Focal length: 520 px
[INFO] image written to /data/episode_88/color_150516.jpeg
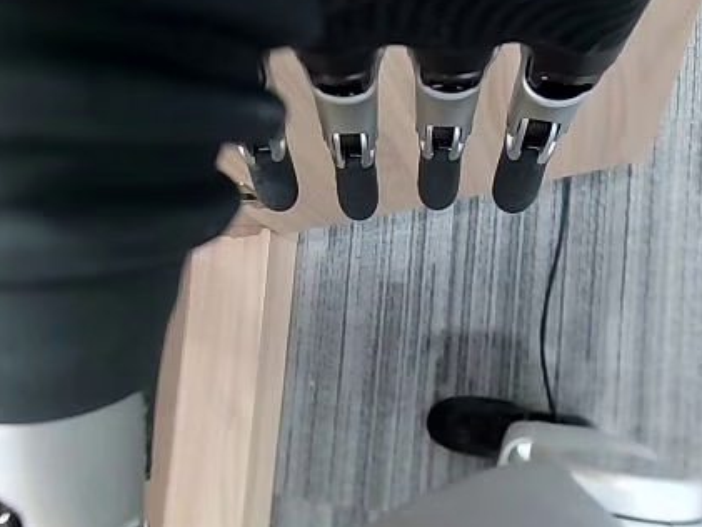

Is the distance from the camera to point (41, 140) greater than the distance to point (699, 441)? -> no
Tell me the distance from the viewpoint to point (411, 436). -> 60.7 cm
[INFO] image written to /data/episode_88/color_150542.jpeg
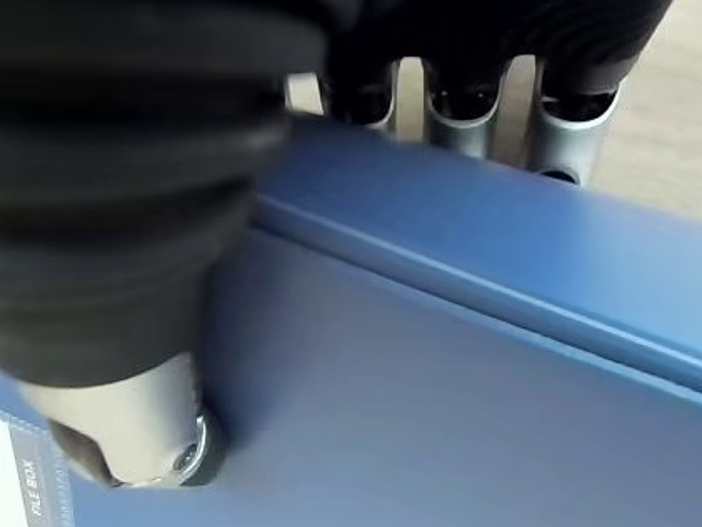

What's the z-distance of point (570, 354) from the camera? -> 7.6 cm
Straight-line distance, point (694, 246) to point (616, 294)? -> 2.6 cm
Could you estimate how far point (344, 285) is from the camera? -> 8.1 cm
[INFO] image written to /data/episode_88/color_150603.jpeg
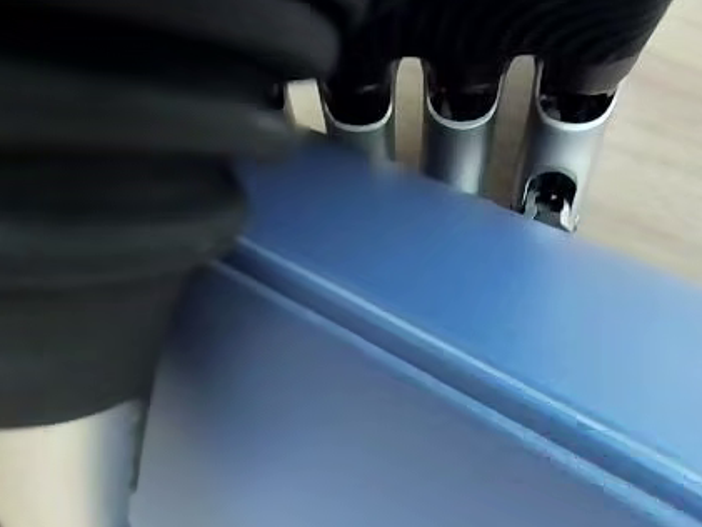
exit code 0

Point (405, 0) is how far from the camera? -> 7.8 cm
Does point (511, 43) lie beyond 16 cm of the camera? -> no
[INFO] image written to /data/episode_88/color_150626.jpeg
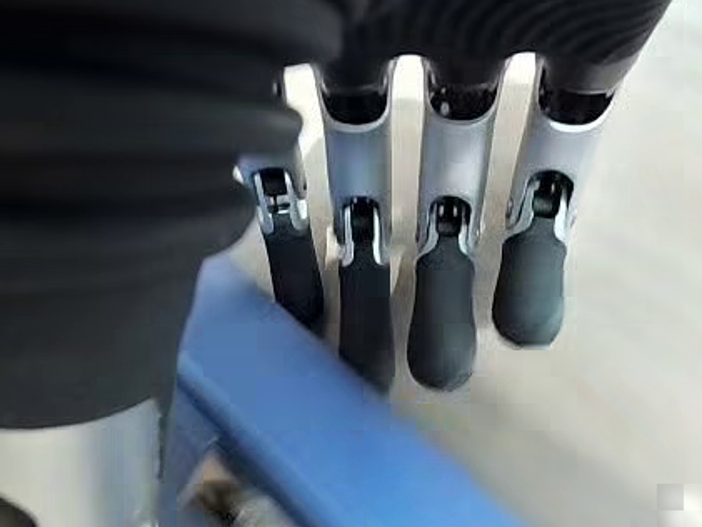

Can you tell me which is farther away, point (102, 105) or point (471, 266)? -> point (471, 266)
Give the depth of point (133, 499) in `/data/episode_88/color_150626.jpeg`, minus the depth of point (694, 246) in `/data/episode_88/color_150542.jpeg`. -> -2.1 cm
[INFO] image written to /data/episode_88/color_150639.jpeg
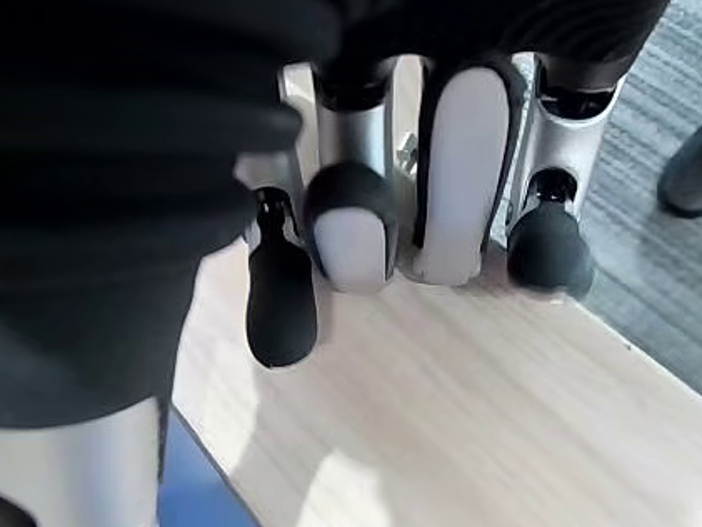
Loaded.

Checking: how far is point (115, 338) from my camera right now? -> 5.9 cm
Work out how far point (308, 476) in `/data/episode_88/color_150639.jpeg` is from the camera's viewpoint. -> 14.6 cm
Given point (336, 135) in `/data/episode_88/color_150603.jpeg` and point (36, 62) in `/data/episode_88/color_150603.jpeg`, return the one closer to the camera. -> point (36, 62) in `/data/episode_88/color_150603.jpeg`
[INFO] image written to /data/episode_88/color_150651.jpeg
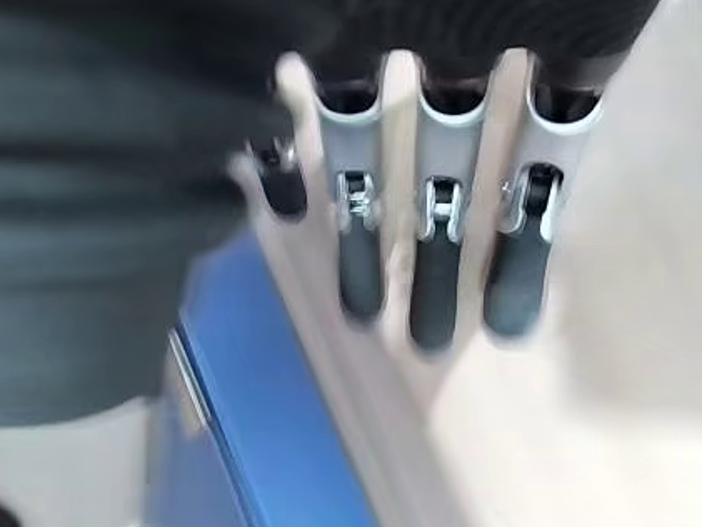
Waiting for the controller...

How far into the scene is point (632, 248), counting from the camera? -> 14.8 cm
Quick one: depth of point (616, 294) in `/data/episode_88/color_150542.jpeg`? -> 7.8 cm
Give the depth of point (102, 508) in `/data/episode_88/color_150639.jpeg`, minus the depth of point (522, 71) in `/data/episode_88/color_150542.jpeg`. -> -5.6 cm
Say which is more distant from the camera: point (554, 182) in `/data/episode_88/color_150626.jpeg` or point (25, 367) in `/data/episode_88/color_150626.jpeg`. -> point (554, 182) in `/data/episode_88/color_150626.jpeg`
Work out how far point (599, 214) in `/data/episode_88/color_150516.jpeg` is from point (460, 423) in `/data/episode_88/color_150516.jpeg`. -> 27.4 cm
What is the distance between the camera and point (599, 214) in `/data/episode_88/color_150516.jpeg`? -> 59.0 cm
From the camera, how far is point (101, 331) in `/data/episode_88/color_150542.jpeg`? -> 6.8 cm
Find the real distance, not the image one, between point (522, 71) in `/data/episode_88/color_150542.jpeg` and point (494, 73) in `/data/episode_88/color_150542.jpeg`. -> 2.8 cm
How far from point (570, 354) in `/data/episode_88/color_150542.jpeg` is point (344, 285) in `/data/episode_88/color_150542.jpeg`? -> 3.5 cm
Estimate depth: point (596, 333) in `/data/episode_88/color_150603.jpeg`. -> 7.7 cm
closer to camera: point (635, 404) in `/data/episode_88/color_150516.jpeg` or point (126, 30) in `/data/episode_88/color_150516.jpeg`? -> point (126, 30) in `/data/episode_88/color_150516.jpeg`
